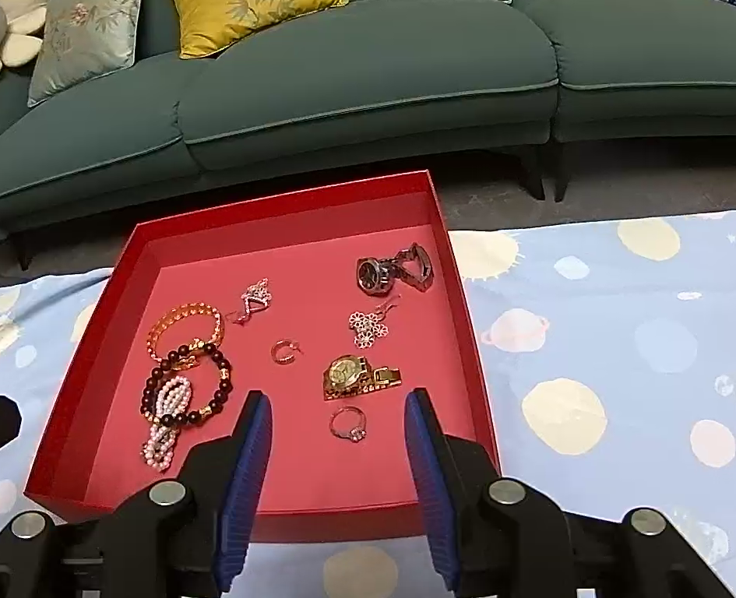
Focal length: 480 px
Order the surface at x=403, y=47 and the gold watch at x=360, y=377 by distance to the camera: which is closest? Checking the surface at x=403, y=47 against the gold watch at x=360, y=377, the one with less depth is the gold watch at x=360, y=377.
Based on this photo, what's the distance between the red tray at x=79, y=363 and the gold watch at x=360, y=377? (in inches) In the real scene, the red tray at x=79, y=363 and the gold watch at x=360, y=377 are separated by 7.0 inches, point to point.
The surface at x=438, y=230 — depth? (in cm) The estimated depth of the surface at x=438, y=230 from the camera is 31.3 centimetres.
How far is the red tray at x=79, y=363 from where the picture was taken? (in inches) The red tray at x=79, y=363 sits 10.4 inches from the camera.
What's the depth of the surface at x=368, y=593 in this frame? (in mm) Relative to the camera, the surface at x=368, y=593 sits at a depth of 191 millimetres.
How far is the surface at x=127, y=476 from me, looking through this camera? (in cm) The camera sees the surface at x=127, y=476 at a depth of 24.9 centimetres.
